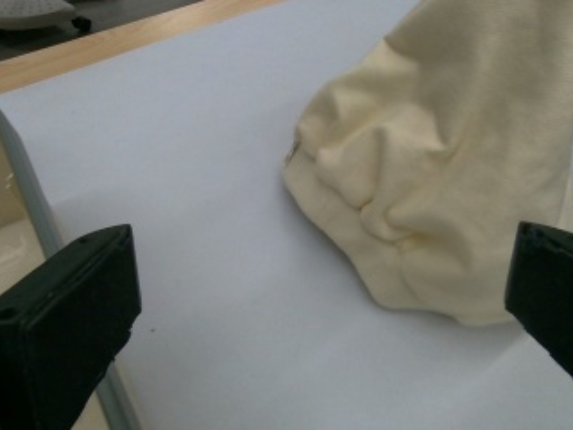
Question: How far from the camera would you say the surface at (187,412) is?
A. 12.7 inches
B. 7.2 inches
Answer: B. 7.2 inches

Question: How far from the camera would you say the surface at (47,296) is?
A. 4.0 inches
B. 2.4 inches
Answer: B. 2.4 inches

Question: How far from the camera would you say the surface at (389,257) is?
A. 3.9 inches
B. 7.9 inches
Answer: B. 7.9 inches

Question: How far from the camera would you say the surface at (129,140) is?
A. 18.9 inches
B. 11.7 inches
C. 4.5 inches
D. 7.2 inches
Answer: B. 11.7 inches

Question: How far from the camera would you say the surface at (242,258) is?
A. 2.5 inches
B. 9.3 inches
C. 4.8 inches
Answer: B. 9.3 inches

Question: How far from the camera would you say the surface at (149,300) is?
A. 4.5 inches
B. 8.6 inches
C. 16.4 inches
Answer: B. 8.6 inches

